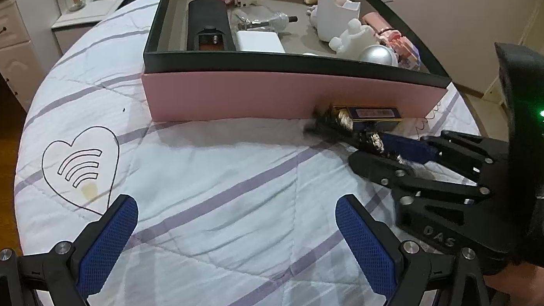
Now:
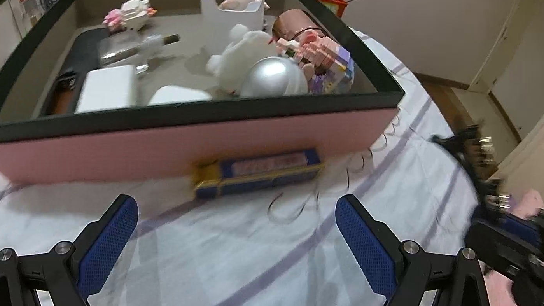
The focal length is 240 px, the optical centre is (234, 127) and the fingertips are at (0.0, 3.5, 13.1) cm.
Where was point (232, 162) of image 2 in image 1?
[354, 108]
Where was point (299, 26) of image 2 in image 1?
[381, 26]
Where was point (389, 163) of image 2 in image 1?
[438, 128]
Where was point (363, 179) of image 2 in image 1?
[425, 134]
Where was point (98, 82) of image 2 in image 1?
[253, 40]
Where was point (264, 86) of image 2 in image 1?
[376, 62]
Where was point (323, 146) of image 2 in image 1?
[401, 107]
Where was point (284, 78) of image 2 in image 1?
[389, 58]
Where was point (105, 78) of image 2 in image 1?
[255, 37]
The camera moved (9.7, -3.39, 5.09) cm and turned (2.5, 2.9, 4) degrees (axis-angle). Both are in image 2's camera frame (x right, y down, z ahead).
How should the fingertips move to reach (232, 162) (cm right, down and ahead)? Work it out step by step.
In image 1: (354, 108)
Lens distortion: too large to triangulate
Depth by eye: about 13.1 cm
Right of the camera = (x - centre x) * depth / focal length = (232 - 234) * 13.1 / 240 = -0.1 cm
Down from the camera = (y - centre y) * depth / focal length = (162 - 127) * 13.1 / 240 = 1.9 cm
From the fingertips = (right, down, depth) - fingertips = (-0.1, 1.9, 13.1) - (0.0, 3.5, 13.1) = (-0.1, -1.6, 0.0) cm
Between the fingers? maybe
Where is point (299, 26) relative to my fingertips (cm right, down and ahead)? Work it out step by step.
In image 1: (381, 26)
Lens distortion: too large to triangulate
Depth by eye: about 18.8 cm
Right of the camera: about 5.6 cm
Down from the camera: about -8.7 cm
From the fingertips = (right, down, depth) - fingertips = (5.6, -8.7, 18.8) - (0.0, 3.5, 13.1) = (5.6, -12.2, 5.7) cm
Between the fingers? no
